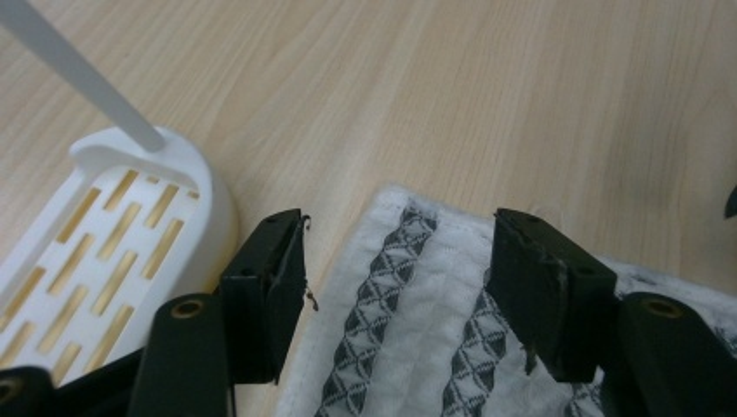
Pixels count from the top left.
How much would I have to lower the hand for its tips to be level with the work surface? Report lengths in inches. The tips are 1.0 inches up.
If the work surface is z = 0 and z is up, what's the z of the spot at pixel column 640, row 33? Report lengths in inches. It's 0.0 inches up.
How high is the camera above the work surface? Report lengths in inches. It's 5.2 inches up.
